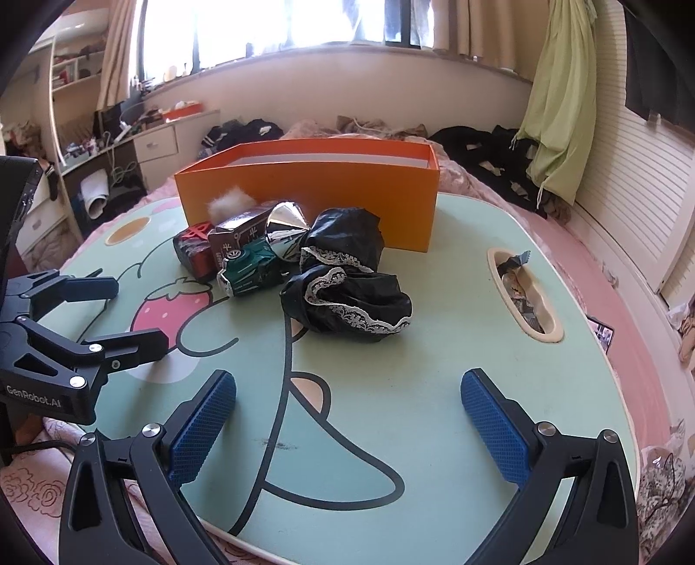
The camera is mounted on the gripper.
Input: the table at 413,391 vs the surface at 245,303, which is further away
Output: the surface at 245,303
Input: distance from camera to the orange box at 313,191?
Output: about 18.7 cm
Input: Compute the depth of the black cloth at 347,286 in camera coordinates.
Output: about 12.8 cm
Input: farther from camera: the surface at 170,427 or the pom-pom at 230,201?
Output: the pom-pom at 230,201
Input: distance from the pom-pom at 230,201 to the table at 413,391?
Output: about 19.1 cm
